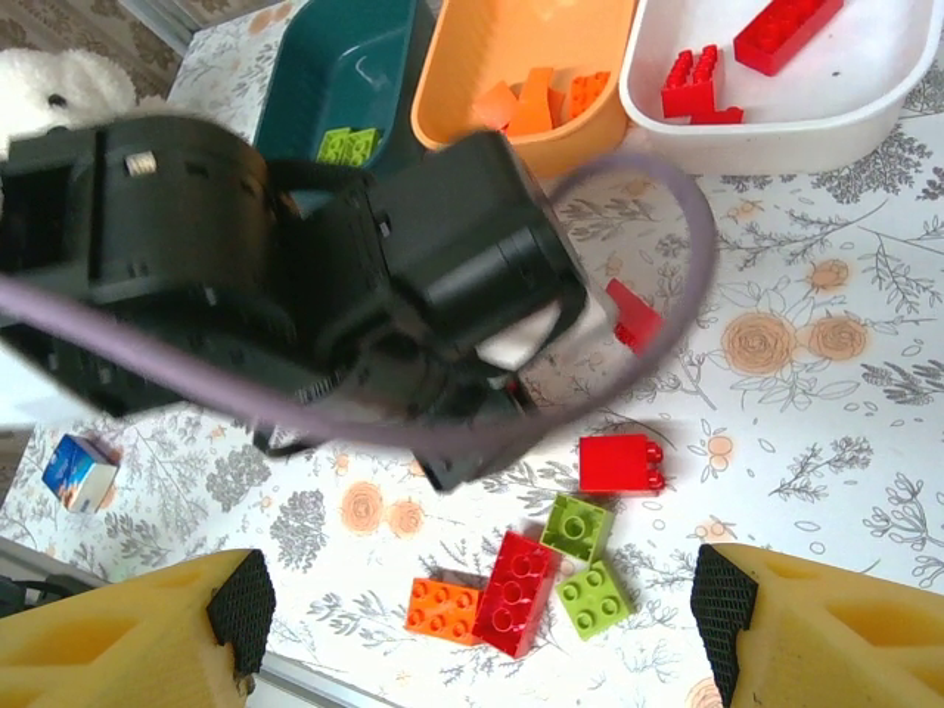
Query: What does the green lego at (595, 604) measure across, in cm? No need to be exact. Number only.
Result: 3
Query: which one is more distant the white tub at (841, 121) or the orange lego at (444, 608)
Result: orange lego
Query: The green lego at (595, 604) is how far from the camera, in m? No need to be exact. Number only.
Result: 0.31
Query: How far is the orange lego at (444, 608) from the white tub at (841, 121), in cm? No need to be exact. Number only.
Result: 35
